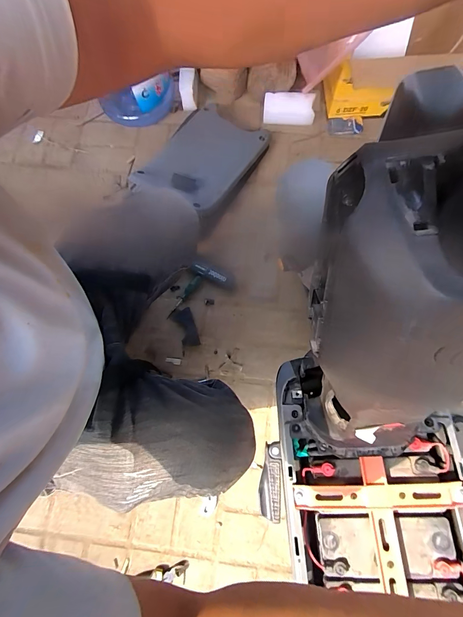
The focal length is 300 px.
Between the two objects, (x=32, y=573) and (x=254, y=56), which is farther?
(x=254, y=56)

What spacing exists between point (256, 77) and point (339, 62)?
27.8 centimetres

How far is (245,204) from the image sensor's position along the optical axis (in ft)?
2.974

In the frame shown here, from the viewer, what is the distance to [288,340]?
79.3cm

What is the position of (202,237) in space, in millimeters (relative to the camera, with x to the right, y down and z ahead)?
(-83, -203, 856)

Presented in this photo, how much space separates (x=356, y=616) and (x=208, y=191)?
854 millimetres

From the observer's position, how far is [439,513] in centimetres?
41.8

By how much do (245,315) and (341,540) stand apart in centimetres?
51.6

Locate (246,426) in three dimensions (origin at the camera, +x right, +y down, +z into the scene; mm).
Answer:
(20, 159, 402)

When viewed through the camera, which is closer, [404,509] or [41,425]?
[41,425]

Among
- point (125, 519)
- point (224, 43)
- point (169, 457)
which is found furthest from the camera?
point (125, 519)

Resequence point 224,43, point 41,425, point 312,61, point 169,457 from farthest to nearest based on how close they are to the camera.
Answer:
point 312,61, point 169,457, point 41,425, point 224,43

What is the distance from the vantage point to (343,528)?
428 mm

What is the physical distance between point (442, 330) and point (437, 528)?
383mm

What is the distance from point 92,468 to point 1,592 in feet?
0.777

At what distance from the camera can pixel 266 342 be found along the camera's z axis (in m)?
0.793

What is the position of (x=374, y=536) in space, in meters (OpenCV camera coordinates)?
(0.196, 0.312, 0.411)

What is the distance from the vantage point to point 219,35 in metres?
0.209

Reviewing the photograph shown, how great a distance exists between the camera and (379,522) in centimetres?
41.4

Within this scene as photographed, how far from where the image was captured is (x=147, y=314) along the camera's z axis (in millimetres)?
825

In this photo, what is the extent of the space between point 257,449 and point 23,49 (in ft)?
2.523

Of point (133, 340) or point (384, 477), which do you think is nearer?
point (384, 477)

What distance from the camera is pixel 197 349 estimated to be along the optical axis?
800 mm
